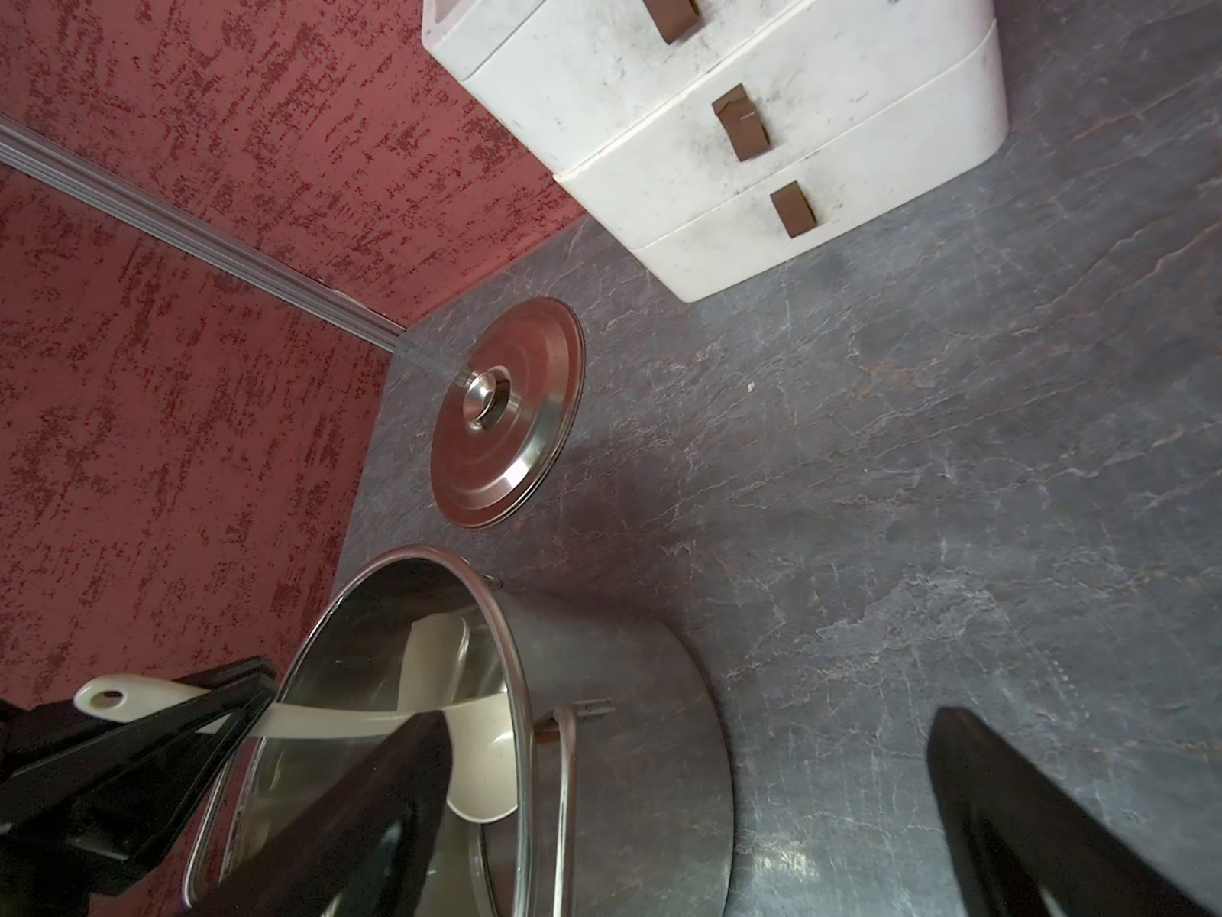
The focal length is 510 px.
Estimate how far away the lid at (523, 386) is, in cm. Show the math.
Real size ≈ 25.9 cm
Edge pixels: (447, 518), (569, 308)
Size in the image = sqrt((569 - 447)^2 + (518 - 308)^2) = 243 px
Depth = focal length * real size / size in the image = 510 * 25.9 / 243 = 54.4 cm
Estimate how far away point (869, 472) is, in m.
0.325
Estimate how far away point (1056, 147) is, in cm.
31.9
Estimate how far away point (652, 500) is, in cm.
42.3
